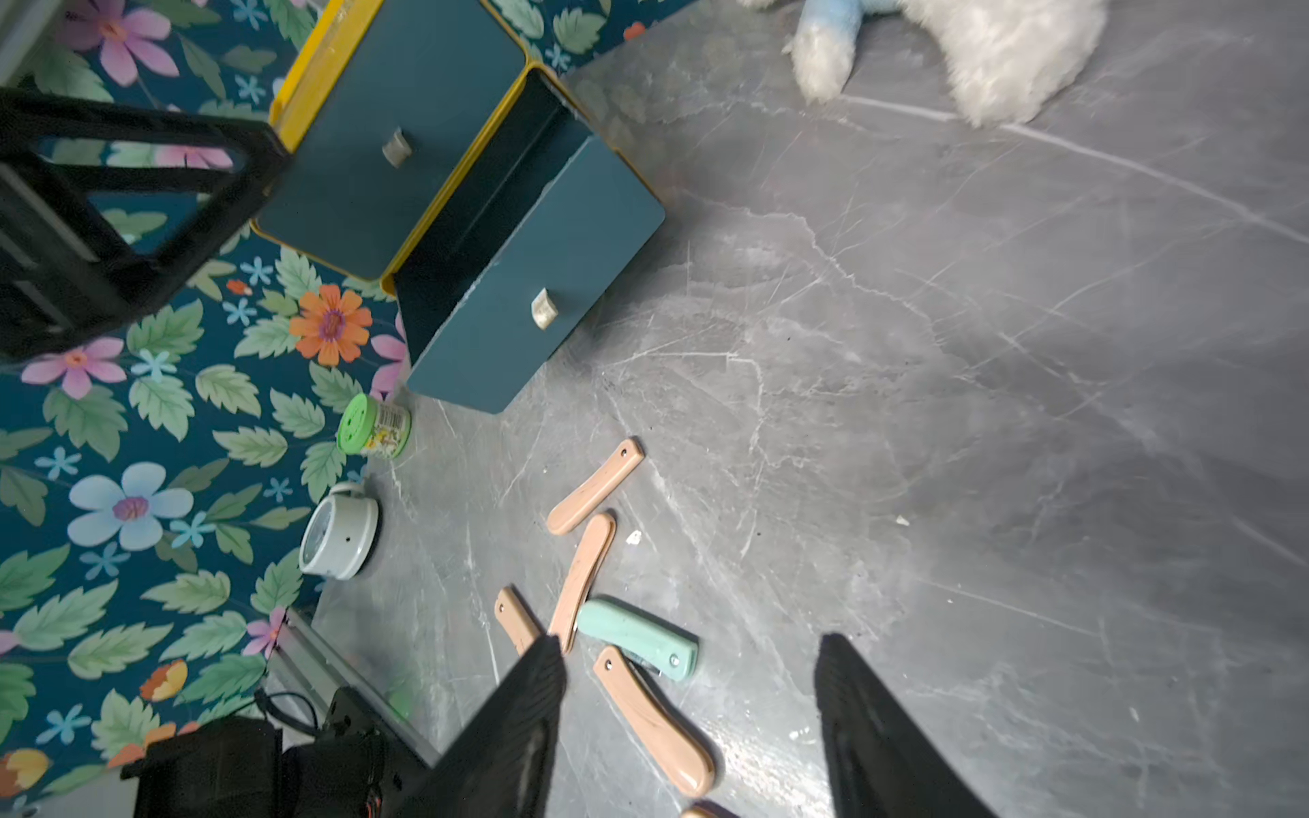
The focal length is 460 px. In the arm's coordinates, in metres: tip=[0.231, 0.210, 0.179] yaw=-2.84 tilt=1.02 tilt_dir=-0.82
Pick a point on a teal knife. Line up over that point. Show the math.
Teal knife: pixel (611, 623)
Spot straight below the gripper: (881, 636)
Offset right in the image ≈ -0.169 m
Offset up in the image ≈ 0.001 m
Image right, in the arm's axes = (cos(yaw), sin(yaw)) = (cos(-2.84), sin(-2.84)) = (-0.955, -0.297)
Image up, in the arm's axes = (-sin(yaw), cos(yaw)) = (0.297, -0.955)
Move = offset right × image right + offset up × image up = -0.169 × (-0.955, -0.297) + 0.001 × (0.297, -0.955) = (0.162, 0.049) m
New position = tip + move = (0.231, 0.210) + (0.162, 0.049) = (0.393, 0.259) m
Length of the move = √(0.162² + 0.049²) = 0.169 m
Lined up to begin with (within 0.02 m)? 0.169 ≥ 0.02, so no
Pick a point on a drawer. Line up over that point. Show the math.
Drawer: pixel (552, 214)
Spot straight below the gripper: (881, 636)
Offset right in the image ≈ -0.112 m
Offset up in the image ≈ 0.200 m
Image right, in the arm's axes = (cos(yaw), sin(yaw)) = (cos(-2.84), sin(-2.84)) = (-0.955, -0.297)
Image up, in the arm's axes = (-sin(yaw), cos(yaw)) = (0.297, -0.955)
Move = offset right × image right + offset up × image up = -0.112 × (-0.955, -0.297) + 0.200 × (0.297, -0.955) = (0.166, -0.158) m
New position = tip + move = (0.231, 0.210) + (0.166, -0.158) = (0.397, 0.052) m
Length of the move = √(0.166² + (-0.158)²) = 0.229 m
Lined up to begin with (within 0.02 m)? 0.229 ≥ 0.02, so no
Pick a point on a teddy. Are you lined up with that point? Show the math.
Teddy: pixel (1016, 46)
Spot straight below the gripper: (881, 636)
Offset right in the image ≈ 0.115 m
Offset up in the image ≈ 0.251 m
Image right, in the arm's axes = (cos(yaw), sin(yaw)) = (cos(-2.84), sin(-2.84)) = (-0.955, -0.297)
Image up, in the arm's axes = (-sin(yaw), cos(yaw)) = (0.297, -0.955)
Move = offset right × image right + offset up × image up = 0.115 × (-0.955, -0.297) + 0.251 × (0.297, -0.955) = (-0.035, -0.274) m
New position = tip + move = (0.231, 0.210) + (-0.035, -0.274) = (0.196, -0.064) m
Length of the move = √((-0.035)² + (-0.274)²) = 0.276 m
Lined up (within 0.02 m)? 0.276 ≥ 0.02, so no
